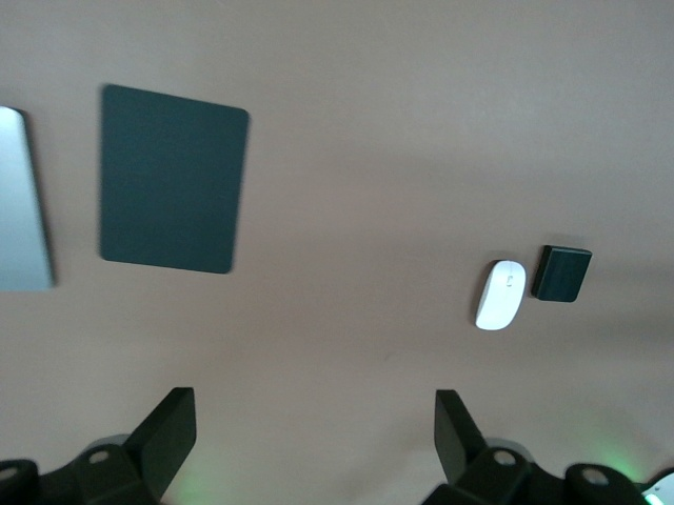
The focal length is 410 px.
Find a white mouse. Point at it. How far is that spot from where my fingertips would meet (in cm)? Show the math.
Where the fingertips would meet: at (314, 411), depth ≈ 16.4 cm
White mouse: at (503, 288), depth ≈ 59.6 cm
Forward = object depth − fingertip depth = 59.6 − 16.4 = 43.2 cm
Right of the fingertips ≈ 25.0 cm
Down from the fingertips ≈ -1.6 cm
Total distance = √(forward² + right² + down²) = √(43.2² + 25.0² + (-1.6)²) = 49.9 cm
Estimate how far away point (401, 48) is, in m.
0.49
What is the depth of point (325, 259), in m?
0.56
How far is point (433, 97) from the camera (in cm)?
51.2
